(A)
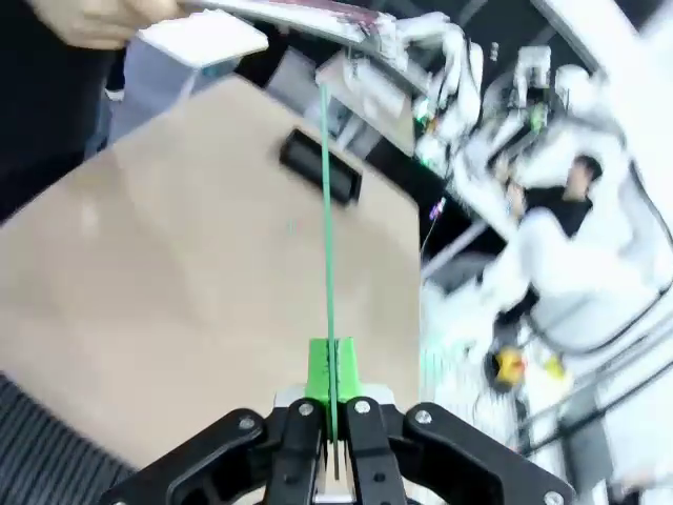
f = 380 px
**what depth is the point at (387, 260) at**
0.74 m.

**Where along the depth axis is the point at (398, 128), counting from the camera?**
1.93 m.

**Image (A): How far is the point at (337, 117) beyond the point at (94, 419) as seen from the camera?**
1.80 m.

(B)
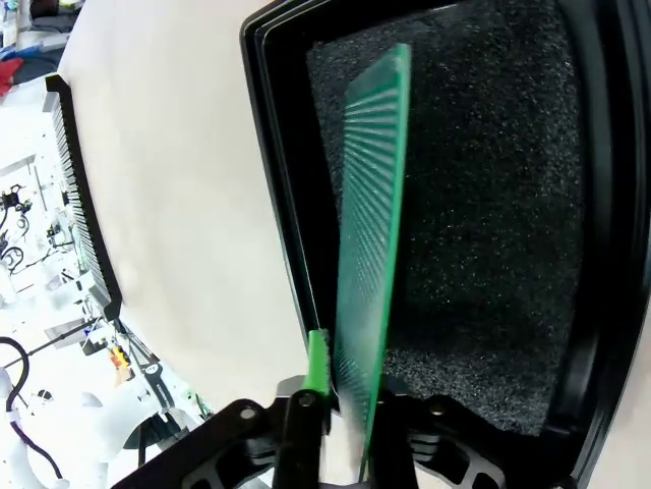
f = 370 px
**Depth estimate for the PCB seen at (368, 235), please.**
0.09 m.

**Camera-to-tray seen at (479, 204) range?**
0.11 m.

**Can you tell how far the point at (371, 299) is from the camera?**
0.09 m.

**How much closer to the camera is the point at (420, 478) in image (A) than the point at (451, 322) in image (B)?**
0.04 m.

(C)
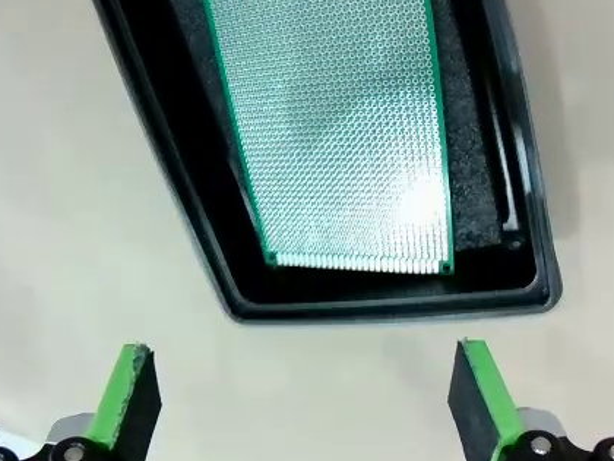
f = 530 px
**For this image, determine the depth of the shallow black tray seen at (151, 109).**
0.19 m.

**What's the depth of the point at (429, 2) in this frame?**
0.16 m.

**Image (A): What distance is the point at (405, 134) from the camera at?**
1.93 m.

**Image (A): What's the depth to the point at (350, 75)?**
2.05 m.

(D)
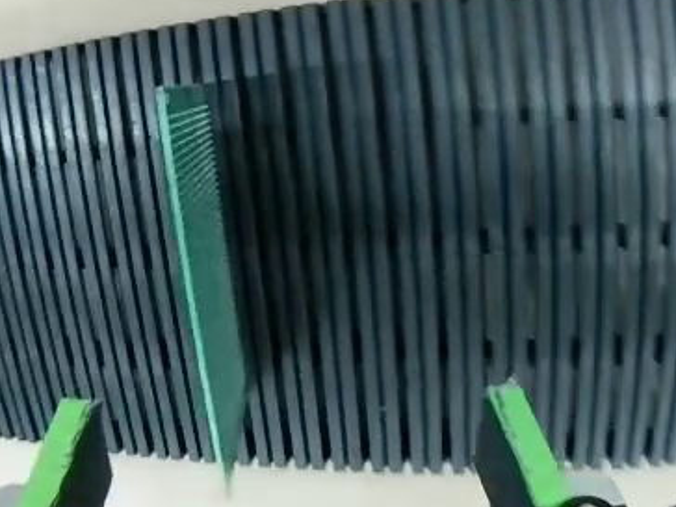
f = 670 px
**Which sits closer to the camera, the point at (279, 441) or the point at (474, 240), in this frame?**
The point at (474, 240).

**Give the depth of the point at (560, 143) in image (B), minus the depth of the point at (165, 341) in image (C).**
-0.22 m.

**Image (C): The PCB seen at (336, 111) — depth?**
0.19 m.

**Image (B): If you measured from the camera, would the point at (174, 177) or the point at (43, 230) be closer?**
The point at (174, 177).

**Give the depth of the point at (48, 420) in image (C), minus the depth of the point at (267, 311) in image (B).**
0.19 m.

